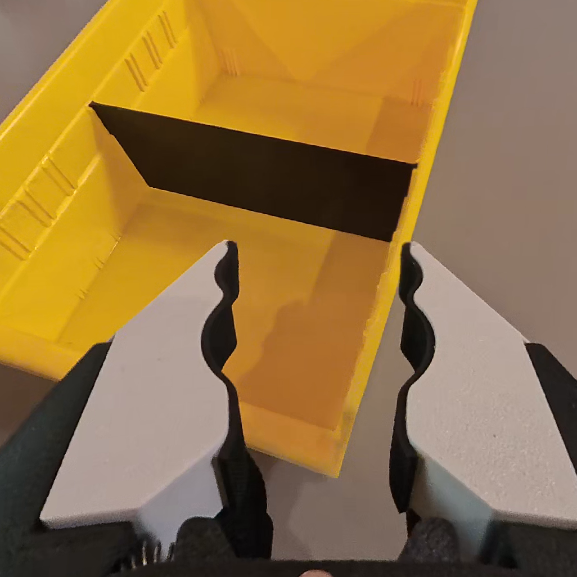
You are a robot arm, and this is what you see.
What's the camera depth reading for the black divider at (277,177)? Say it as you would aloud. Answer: twenty-eight centimetres
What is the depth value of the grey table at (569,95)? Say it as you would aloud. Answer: thirty-four centimetres
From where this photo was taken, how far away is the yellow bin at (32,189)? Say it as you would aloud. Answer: twenty-six centimetres
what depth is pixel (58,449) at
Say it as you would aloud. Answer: seven centimetres
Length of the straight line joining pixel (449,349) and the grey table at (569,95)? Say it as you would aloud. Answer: thirty-five centimetres
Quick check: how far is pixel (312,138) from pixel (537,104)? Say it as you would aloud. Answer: eighteen centimetres
